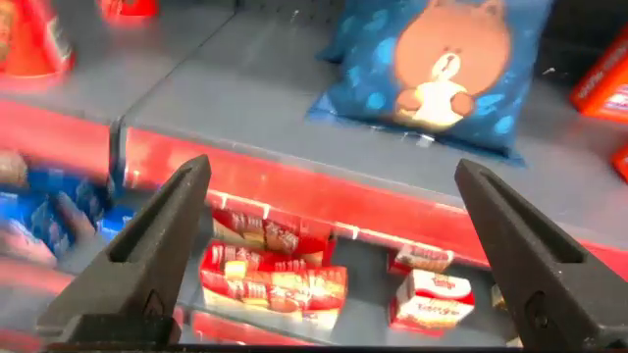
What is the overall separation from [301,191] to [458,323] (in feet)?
1.684

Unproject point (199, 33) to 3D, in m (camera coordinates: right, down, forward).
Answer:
(-0.144, -0.174, 0.394)

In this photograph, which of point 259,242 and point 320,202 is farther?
point 259,242

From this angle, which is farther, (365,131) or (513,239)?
(365,131)

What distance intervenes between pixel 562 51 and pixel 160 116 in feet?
1.834

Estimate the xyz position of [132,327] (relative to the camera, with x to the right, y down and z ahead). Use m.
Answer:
(-0.035, 0.029, 0.061)

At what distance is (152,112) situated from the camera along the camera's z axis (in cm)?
28.5

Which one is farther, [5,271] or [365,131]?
[5,271]

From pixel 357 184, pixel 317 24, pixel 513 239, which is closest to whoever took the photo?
pixel 513 239

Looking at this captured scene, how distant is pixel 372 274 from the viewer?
2.200 ft

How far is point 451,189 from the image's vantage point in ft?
0.901

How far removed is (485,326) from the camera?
0.613 meters

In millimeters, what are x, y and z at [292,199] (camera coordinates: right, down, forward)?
(-20, 21, 277)

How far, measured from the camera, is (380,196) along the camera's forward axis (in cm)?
26.9

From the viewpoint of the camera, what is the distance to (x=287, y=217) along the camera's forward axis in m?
0.283

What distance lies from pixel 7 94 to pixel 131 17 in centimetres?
18.2

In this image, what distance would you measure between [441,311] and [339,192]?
0.414 m

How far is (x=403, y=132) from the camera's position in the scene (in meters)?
0.319

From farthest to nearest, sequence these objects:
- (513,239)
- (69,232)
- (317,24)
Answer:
(69,232) → (317,24) → (513,239)

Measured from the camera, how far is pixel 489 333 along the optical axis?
1.987ft

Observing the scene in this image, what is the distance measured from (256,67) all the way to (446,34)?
197 mm

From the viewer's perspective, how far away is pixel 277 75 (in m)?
0.353

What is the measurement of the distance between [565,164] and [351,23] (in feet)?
0.884
